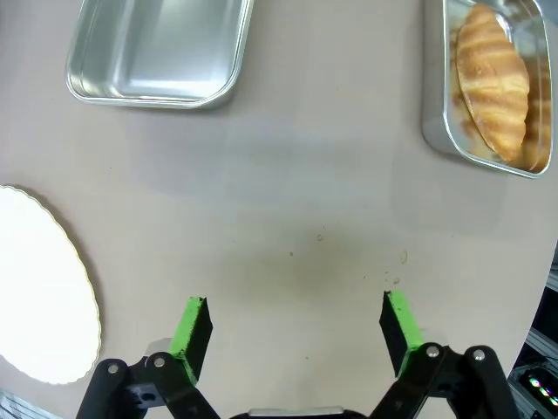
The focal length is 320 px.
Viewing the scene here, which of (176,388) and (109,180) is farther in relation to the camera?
(109,180)

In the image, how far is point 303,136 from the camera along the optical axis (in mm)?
234

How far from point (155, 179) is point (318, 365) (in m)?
0.217

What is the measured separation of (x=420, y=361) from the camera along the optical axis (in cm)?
8.7

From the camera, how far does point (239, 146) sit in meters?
0.234

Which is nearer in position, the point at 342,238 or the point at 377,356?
the point at 342,238

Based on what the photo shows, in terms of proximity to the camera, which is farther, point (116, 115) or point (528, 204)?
point (528, 204)

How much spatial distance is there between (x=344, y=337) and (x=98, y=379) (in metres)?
0.224

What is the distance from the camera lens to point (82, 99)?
0.171 meters

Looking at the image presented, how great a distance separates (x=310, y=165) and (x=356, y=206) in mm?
48

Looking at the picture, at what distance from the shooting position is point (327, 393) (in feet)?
0.901

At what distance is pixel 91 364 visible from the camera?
9.77 inches

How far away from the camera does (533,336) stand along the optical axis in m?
1.067

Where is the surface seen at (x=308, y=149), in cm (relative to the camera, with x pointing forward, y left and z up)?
(23.6, -2.2, 5.0)

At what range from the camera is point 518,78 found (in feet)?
0.617

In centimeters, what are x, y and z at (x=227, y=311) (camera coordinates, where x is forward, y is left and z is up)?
(25.6, 4.3, -8.1)

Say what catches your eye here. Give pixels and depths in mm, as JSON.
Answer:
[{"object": "steel container", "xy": [434, 131], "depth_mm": 211}, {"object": "bread", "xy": [493, 78], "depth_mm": 194}]

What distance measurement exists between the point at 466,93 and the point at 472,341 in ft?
0.806
